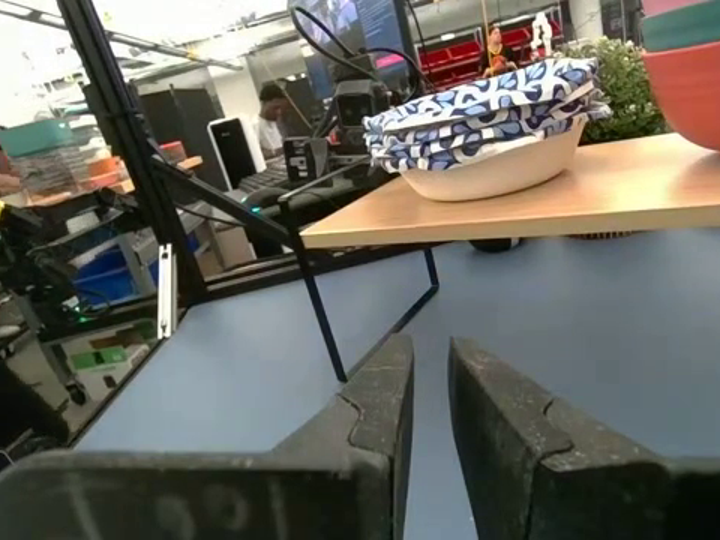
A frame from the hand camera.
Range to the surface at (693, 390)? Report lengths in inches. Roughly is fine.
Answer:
12 inches
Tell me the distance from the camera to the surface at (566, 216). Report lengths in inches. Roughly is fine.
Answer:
11 inches
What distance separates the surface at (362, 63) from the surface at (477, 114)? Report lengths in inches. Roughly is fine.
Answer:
15 inches
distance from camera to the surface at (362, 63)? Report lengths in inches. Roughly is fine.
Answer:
26 inches
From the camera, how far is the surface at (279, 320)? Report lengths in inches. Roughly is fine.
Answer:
25 inches
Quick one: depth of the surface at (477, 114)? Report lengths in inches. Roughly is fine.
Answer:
12 inches
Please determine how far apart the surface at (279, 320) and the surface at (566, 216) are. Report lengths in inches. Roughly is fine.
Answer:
17 inches
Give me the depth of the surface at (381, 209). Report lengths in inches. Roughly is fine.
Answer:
16 inches
